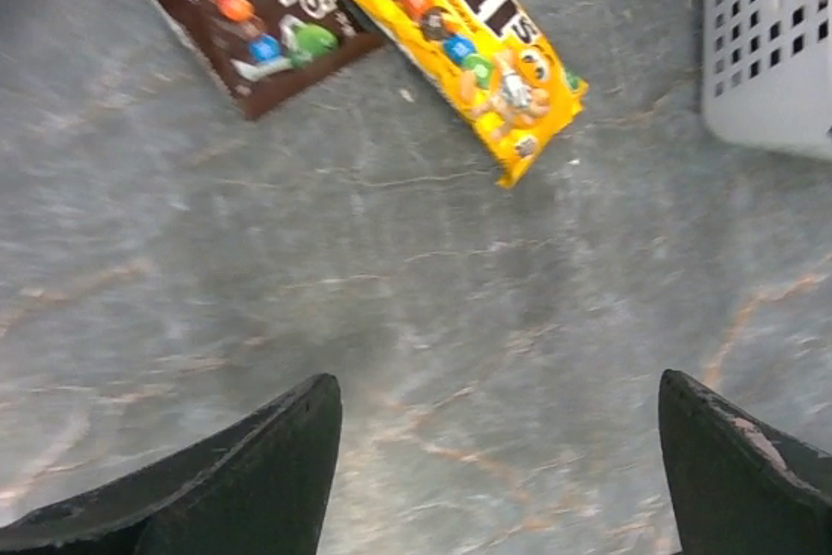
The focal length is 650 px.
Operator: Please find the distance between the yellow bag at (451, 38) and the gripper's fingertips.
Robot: 5.5 in in a straight line.
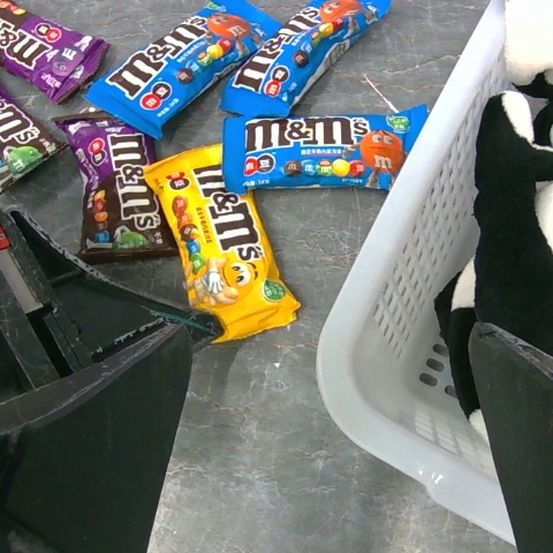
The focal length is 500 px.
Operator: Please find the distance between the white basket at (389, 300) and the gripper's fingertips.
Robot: 3.1 in in a straight line.
